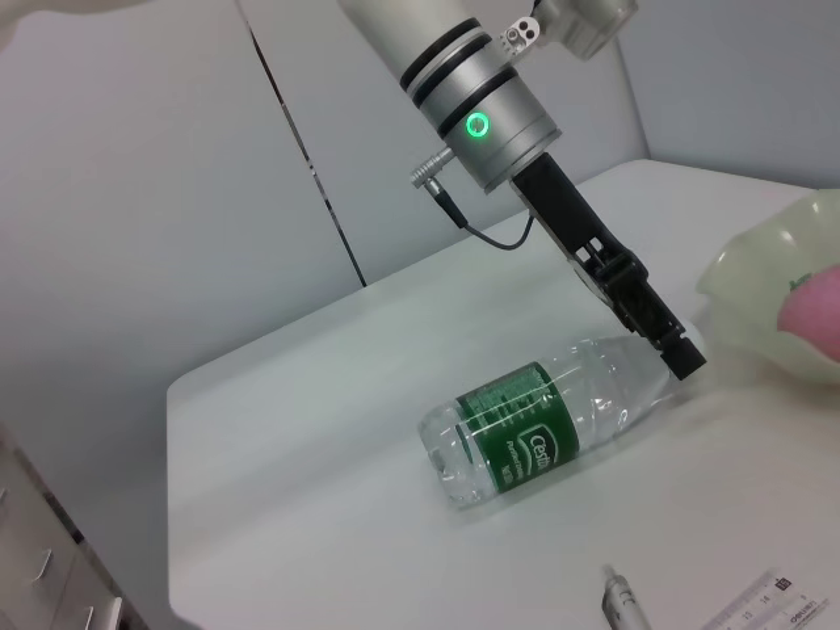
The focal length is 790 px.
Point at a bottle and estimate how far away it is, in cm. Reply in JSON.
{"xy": [508, 432], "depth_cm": 44.8}
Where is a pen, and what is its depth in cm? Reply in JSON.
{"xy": [622, 610], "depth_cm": 35.7}
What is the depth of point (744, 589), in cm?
35.0
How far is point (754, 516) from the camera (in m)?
0.39
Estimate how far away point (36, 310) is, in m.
0.81
